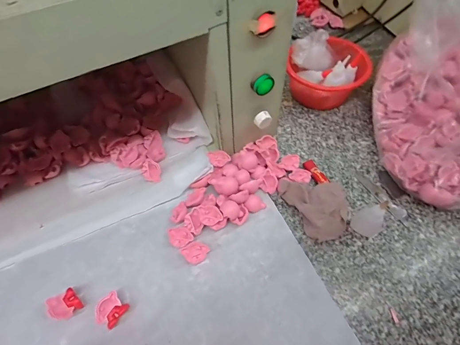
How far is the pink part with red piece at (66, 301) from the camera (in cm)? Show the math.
Endpoints: (48, 313), (78, 297)
Physical span: about 4.4 cm
Span in pixels = sqrt((78 - 48)^2 + (313 - 297)^2) = 34 px
Focal length: about 280 px
Distance from the camera = focal length * physical span / span in pixels = 280 * 4.4 / 34 = 36.2 cm
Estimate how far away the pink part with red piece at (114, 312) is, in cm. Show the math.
Endpoints: (118, 297), (98, 323)
Physical span: about 4.1 cm
Span in pixels = sqrt((118 - 98)^2 + (323 - 297)^2) = 33 px
Distance from the camera = focal length * physical span / span in pixels = 280 * 4.1 / 33 = 34.8 cm
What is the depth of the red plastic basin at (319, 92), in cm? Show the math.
Endpoints: (286, 72), (372, 72)
Physical span: about 15.9 cm
Span in pixels = 372 - 286 = 86 px
Distance from the camera = focal length * physical span / span in pixels = 280 * 15.9 / 86 = 51.8 cm
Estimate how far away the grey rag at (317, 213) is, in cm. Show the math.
Endpoints: (279, 194), (345, 195)
Physical span: about 9.7 cm
Span in pixels = sqrt((345 - 279)^2 + (195 - 194)^2) = 66 px
Distance from the camera = focal length * physical span / span in pixels = 280 * 9.7 / 66 = 41.2 cm
